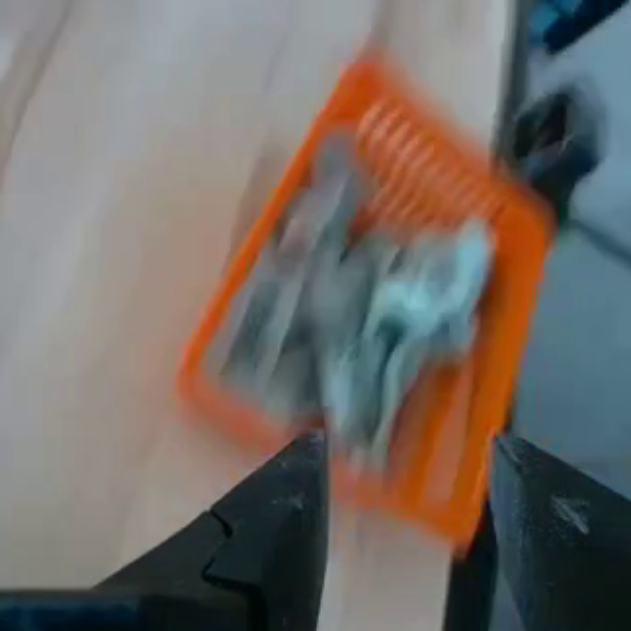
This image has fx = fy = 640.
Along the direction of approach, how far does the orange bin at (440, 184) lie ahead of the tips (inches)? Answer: 7.4 in
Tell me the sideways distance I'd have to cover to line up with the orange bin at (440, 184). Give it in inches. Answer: right 1.0 in
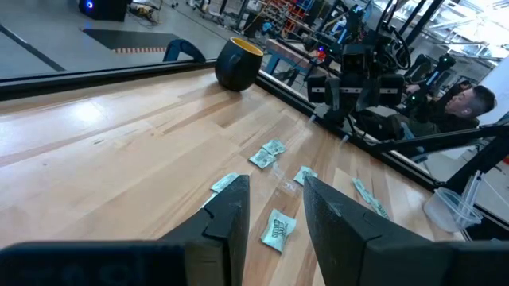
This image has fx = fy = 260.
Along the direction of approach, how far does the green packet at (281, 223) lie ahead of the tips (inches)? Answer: 7.1 in
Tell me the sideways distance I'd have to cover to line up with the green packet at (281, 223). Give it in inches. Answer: right 0.9 in
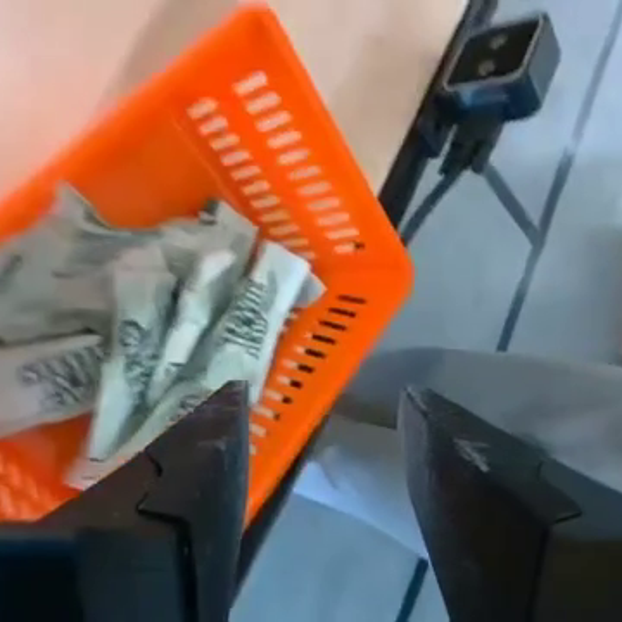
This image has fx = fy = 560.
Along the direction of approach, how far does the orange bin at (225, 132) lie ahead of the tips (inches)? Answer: 4.5 in
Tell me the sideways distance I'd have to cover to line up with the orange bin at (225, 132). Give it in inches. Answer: left 1.2 in
